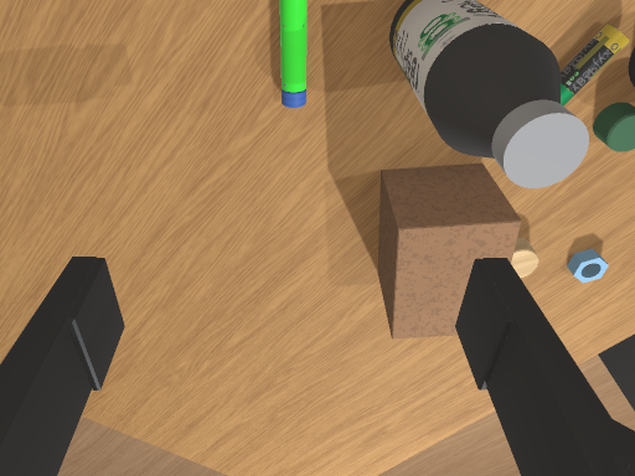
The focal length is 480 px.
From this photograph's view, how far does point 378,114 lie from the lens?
359 mm

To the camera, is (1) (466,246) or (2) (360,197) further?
(2) (360,197)

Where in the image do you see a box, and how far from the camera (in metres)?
(437, 242), 0.326 metres

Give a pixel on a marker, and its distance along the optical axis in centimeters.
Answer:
(293, 25), 30.5 centimeters

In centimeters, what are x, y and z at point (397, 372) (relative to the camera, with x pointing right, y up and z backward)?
(8.8, -14.9, -53.4)

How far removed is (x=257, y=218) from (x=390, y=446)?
38.4 cm

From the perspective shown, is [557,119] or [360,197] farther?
[360,197]

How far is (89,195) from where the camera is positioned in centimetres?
38.9

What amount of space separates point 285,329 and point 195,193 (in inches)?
6.87

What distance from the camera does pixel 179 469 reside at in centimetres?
234.0

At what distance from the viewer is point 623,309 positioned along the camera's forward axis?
487 millimetres

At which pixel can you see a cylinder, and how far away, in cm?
[621,127], 34.8 cm

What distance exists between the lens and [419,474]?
7.946 ft

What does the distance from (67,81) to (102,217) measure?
4.54 inches

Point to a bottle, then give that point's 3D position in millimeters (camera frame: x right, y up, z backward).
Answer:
(488, 86), at (69, 61, -199)

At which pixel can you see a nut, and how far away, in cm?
[589,270], 44.8 cm

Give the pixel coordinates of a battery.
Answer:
(590, 61)

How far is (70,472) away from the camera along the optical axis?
233.5 cm

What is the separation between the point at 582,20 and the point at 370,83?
142 mm

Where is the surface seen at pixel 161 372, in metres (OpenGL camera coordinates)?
(-0.172, -0.148, -0.522)

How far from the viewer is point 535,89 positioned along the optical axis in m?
0.191

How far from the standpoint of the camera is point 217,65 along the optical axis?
1.094ft
